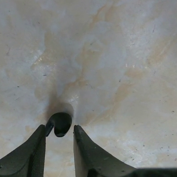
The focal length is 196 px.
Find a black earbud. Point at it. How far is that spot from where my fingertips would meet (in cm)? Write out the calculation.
Where the fingertips would meet: at (59, 130), depth ≈ 14.9 cm
Black earbud: at (61, 121), depth ≈ 14.9 cm
Ahead = object depth - fingertip depth = 14.9 - 14.9 = 0.0 cm
Right of the fingertips ≈ 0.2 cm
Down from the fingertips ≈ -0.7 cm
Total distance = sqrt(ahead^2 + right^2 + down^2) = sqrt(0.0^2 + 0.2^2 + (-0.7)^2) = 0.7 cm
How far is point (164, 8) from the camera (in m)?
0.101
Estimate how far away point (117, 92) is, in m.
0.133
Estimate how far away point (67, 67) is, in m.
0.129
